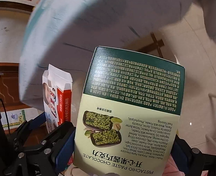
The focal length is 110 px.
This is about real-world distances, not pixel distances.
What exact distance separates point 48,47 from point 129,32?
156 mm

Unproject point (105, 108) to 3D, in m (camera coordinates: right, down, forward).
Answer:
(-0.002, 0.016, 0.087)

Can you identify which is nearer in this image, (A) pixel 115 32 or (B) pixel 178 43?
(A) pixel 115 32

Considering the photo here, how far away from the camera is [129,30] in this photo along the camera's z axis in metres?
0.18

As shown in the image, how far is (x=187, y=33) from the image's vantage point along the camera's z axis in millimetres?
515

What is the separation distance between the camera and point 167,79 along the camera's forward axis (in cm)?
8.2

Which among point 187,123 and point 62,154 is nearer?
point 62,154

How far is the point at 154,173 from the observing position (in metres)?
0.07

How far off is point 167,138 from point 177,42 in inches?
28.78

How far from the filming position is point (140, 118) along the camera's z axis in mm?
80

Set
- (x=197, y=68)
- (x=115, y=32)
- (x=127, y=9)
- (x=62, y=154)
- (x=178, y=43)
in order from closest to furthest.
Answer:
1. (x=62, y=154)
2. (x=127, y=9)
3. (x=115, y=32)
4. (x=197, y=68)
5. (x=178, y=43)

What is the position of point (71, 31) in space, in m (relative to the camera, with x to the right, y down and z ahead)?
(-0.061, -0.093, 0.154)

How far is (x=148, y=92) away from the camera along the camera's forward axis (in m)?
0.08

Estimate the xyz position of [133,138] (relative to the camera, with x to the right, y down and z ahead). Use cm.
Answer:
(2.0, 4.0, 7.7)

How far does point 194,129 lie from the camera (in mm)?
474

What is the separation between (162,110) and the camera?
7.7cm

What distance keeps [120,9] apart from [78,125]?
166 mm

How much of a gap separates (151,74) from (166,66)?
0.65 inches

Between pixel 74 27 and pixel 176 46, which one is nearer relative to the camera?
pixel 74 27

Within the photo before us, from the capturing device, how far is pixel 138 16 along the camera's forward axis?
0.15 metres

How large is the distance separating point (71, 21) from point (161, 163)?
205 mm

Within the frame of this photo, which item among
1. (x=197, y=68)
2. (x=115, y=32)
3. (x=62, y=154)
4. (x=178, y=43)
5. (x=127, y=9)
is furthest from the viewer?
(x=178, y=43)

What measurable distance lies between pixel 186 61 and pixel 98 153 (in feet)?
2.32
